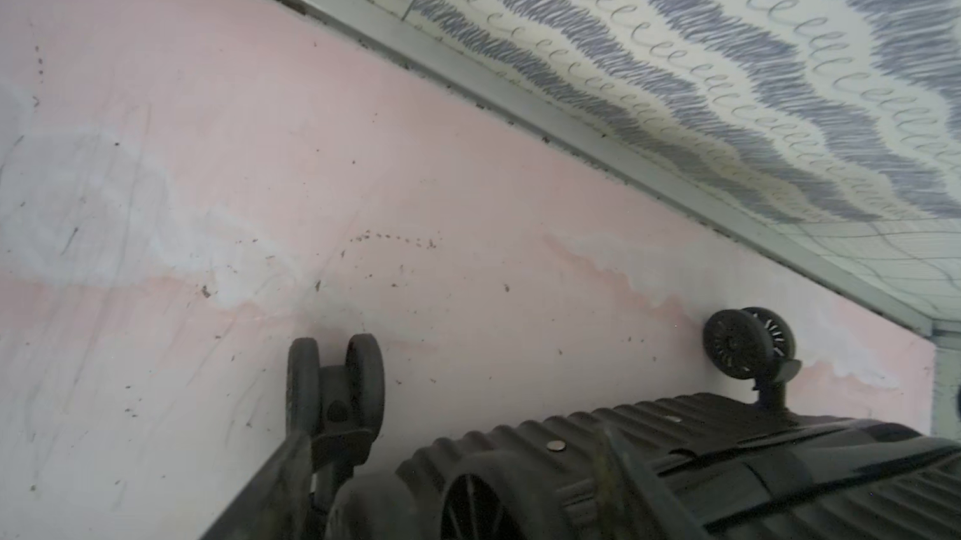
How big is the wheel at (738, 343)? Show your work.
Actual size ≈ 5.1 cm
Edge pixels: (738, 310), (738, 378)
Size in pixels = 378 − 310 = 68 px
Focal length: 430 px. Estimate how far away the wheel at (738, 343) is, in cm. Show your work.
Distance = focal length × actual size / size in pixels = 430 × 5.1 / 68 = 32.2 cm
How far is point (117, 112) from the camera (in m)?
0.214
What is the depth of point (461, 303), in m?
0.284
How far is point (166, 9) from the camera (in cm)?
22.5
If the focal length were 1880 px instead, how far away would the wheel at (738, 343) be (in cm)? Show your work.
Distance = focal length × actual size / size in pixels = 1880 × 5.1 / 68 = 141.0 cm
